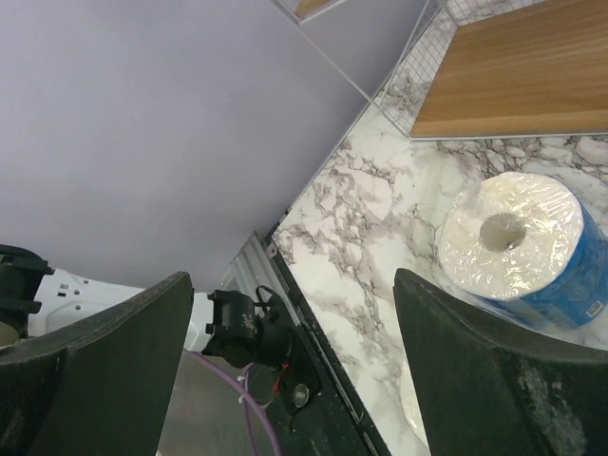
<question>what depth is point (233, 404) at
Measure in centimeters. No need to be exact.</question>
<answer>I'd estimate 62 cm.</answer>
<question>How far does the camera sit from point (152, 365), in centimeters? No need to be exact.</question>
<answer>Around 11 cm.</answer>
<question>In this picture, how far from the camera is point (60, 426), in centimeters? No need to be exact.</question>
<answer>I'd estimate 7 cm.</answer>
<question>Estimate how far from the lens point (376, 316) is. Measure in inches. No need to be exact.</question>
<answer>The depth is 19 in.</answer>
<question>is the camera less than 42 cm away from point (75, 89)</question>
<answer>No.</answer>
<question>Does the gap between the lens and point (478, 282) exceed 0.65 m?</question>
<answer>No.</answer>
